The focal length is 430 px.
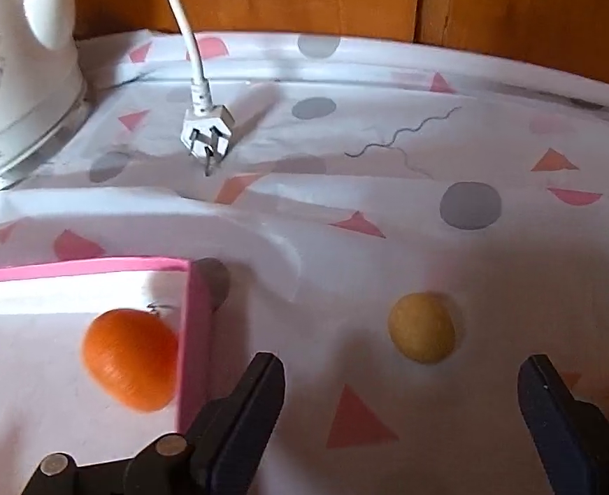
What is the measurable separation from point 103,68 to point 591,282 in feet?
1.33

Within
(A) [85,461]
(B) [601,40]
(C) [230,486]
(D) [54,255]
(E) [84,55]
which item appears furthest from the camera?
(E) [84,55]

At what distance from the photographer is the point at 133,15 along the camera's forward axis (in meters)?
0.34

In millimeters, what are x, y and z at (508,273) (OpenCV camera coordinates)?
(96, 12, 187)

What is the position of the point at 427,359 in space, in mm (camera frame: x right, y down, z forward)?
(47, 44, 158)

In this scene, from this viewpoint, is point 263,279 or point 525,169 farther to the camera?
point 525,169

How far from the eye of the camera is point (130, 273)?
0.17 metres

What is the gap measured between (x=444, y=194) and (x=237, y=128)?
0.491ft

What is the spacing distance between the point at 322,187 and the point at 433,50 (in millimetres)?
155

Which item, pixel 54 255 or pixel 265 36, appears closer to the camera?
pixel 54 255

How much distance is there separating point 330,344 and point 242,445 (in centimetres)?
8.7

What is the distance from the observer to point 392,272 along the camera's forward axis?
7.44 inches

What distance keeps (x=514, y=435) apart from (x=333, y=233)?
0.392 feet

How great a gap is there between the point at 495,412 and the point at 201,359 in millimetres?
116

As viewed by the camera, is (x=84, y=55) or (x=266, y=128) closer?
(x=266, y=128)

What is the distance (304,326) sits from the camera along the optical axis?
17.6 cm

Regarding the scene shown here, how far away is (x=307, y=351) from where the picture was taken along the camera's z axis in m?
0.17

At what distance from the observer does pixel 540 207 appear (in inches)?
7.51

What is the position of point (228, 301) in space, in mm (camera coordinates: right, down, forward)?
(-34, 23, 186)

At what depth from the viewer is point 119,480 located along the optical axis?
0.08m

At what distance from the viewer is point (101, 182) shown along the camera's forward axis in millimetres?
249

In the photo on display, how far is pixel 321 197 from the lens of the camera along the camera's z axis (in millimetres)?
217

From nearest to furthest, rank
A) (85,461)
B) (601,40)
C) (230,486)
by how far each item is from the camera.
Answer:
(230,486), (85,461), (601,40)
